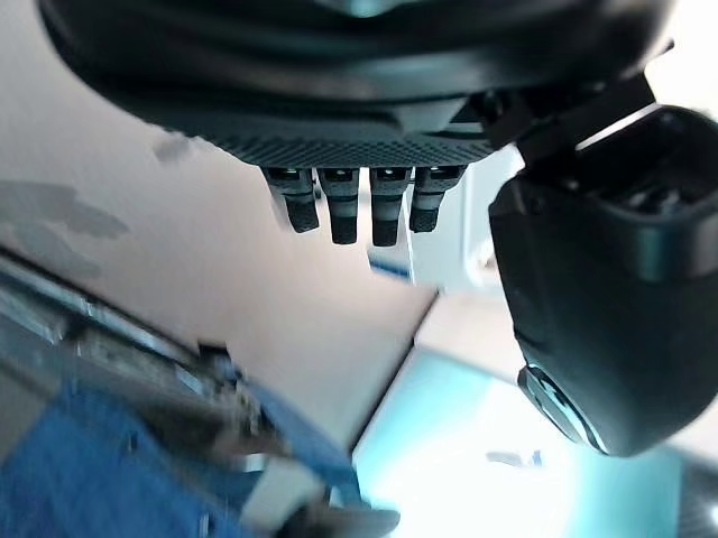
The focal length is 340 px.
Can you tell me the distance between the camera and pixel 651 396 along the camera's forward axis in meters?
0.065

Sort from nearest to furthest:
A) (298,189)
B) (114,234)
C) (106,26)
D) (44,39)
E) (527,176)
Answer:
(106,26) → (527,176) → (298,189) → (44,39) → (114,234)

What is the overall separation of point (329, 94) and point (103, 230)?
0.727 m

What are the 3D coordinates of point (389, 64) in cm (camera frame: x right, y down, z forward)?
(0.2, -3.0, 4.8)

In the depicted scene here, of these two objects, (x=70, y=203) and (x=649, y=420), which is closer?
(x=649, y=420)

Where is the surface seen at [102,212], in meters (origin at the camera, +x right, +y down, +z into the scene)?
(-0.474, -0.118, 0.593)

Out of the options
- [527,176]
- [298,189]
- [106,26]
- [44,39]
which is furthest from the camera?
[44,39]

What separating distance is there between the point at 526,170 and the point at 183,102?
59 millimetres

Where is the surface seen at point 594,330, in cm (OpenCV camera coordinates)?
(4.3, 1.0, 6.6)

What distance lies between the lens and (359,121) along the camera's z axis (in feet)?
0.199

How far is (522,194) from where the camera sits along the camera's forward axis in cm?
6.4

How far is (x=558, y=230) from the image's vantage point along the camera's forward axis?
0.201ft

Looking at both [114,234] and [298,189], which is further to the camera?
[114,234]

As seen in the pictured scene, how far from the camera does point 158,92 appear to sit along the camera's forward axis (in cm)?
5.1

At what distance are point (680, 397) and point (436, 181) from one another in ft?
0.337

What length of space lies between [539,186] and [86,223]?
740mm

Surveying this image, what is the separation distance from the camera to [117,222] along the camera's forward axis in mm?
615

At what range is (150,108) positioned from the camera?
0.053 m

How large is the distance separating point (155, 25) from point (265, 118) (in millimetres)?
18

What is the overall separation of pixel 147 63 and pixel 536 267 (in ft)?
0.243

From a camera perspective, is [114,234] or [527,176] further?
[114,234]

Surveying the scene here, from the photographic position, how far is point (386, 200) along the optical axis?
16.3 centimetres

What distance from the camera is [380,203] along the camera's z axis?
0.169 meters
